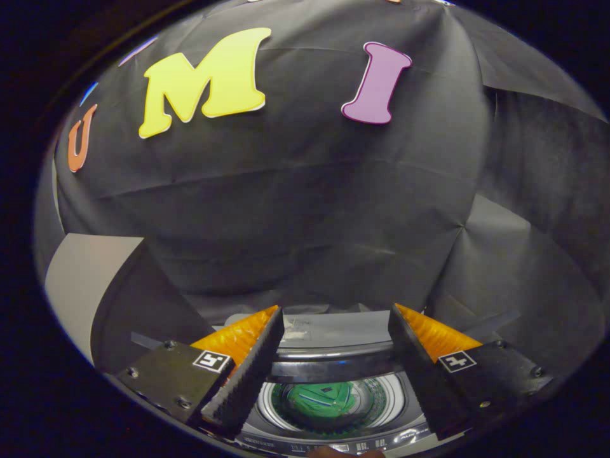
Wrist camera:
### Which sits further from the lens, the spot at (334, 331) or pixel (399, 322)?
The spot at (334, 331).

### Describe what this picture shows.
A fisheye view shows a two-jawed gripper in front of a round, shiny-rimmed object with something green in it, with colourful letters on a dark backdrop behind.

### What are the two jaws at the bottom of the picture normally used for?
Gripping and picking up objects

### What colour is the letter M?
Yellow

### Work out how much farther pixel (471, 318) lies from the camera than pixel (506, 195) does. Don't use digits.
Eighty-four millimetres.

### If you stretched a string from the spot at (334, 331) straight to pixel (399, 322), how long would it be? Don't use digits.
One hundred ninety-nine millimetres.

